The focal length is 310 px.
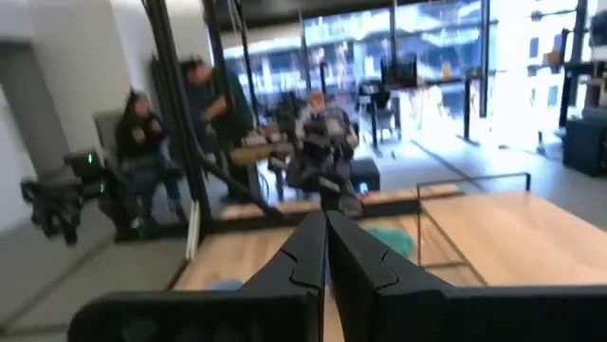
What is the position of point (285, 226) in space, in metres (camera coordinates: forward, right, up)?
(0.868, -0.047, -0.158)

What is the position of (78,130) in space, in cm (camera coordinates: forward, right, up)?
(353.9, -258.1, 45.3)

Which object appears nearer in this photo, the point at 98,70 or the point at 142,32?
the point at 98,70

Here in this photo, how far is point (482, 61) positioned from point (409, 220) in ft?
14.586

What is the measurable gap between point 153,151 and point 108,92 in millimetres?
1162

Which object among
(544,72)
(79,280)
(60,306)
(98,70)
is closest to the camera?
(60,306)

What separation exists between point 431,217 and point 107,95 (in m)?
3.917

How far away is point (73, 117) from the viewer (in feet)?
11.517

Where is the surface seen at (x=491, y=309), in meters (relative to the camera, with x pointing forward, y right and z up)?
(0.036, 0.022, -0.016)

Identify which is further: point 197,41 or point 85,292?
point 197,41

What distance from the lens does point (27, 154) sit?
132.91 inches

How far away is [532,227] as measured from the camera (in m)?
0.448

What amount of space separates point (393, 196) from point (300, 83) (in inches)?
144.86

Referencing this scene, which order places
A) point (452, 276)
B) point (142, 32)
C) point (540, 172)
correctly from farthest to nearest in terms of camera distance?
1. point (142, 32)
2. point (540, 172)
3. point (452, 276)

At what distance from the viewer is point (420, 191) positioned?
97.3 cm

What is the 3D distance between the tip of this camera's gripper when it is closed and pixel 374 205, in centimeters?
81.2

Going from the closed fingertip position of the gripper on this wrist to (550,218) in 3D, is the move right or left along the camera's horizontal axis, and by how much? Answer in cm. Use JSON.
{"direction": "right", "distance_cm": 36.6}

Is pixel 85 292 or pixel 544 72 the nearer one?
pixel 85 292

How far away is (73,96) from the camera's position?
3464 millimetres

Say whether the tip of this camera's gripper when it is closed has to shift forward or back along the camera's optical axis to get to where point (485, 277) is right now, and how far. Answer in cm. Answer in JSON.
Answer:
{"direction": "forward", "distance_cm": 25.4}

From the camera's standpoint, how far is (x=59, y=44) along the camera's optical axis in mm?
3347

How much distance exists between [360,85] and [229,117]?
109.36 inches

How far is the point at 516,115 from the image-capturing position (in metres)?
4.345

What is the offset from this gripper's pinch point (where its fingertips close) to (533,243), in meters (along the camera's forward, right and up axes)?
(0.302, 0.300, -0.080)

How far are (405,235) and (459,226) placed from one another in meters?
0.229

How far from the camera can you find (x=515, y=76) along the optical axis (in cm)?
423.6

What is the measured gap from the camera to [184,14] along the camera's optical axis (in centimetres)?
363.2
